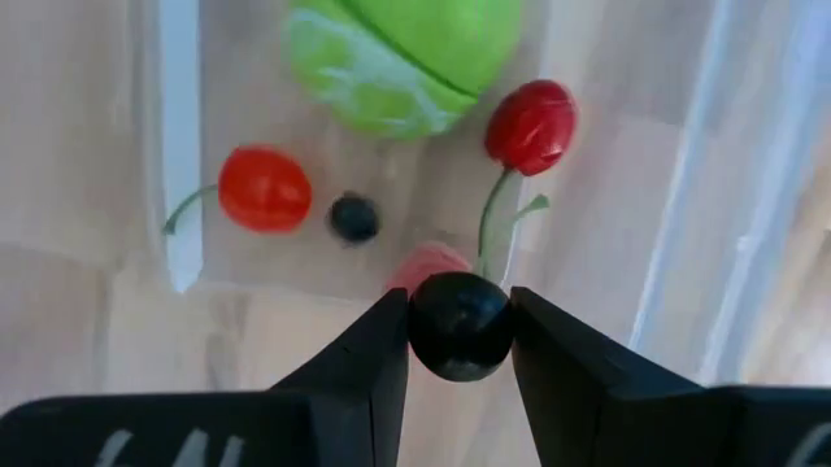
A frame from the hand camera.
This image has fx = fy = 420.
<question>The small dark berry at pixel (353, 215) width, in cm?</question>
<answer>1.6 cm</answer>
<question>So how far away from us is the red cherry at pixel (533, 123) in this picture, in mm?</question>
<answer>114 mm</answer>
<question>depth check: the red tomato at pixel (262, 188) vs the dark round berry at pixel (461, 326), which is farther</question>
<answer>the red tomato</answer>
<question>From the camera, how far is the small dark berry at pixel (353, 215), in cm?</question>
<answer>13.1 cm</answer>
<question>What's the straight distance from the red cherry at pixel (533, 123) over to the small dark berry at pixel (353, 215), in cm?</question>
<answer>5.9 cm</answer>
